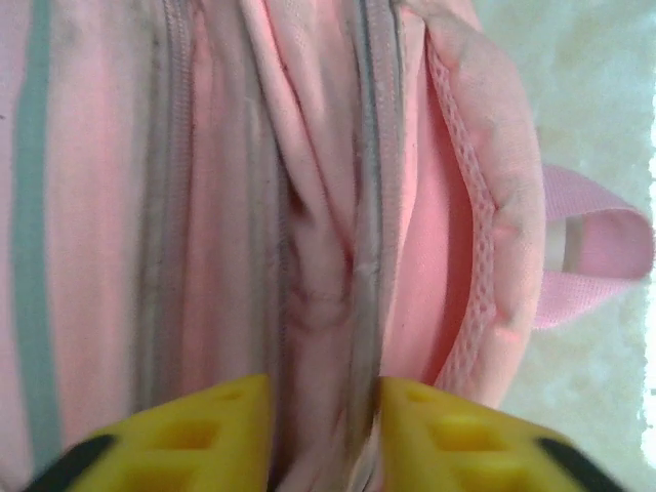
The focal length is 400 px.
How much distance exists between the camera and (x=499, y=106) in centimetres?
10.0

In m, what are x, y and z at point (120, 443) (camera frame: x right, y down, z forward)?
(-0.031, 0.030, 0.062)

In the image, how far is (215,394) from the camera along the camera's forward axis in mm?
80

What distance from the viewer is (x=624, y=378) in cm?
16.0

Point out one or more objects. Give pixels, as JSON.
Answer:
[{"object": "student bag", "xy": [206, 205]}]

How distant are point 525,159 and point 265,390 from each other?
0.269ft

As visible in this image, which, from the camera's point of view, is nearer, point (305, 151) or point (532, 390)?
point (305, 151)

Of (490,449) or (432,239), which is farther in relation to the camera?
(432,239)

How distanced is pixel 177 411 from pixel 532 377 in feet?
0.510

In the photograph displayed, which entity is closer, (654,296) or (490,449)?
(490,449)

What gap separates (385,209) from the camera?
0.296ft

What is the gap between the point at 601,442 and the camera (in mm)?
163

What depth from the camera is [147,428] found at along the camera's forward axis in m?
0.067

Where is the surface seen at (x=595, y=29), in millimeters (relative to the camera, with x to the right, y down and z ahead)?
(115, -92, 167)

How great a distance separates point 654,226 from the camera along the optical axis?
15.7 cm

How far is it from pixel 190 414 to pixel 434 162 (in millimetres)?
86

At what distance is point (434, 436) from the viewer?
6.9cm

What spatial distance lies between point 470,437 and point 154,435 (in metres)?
0.055
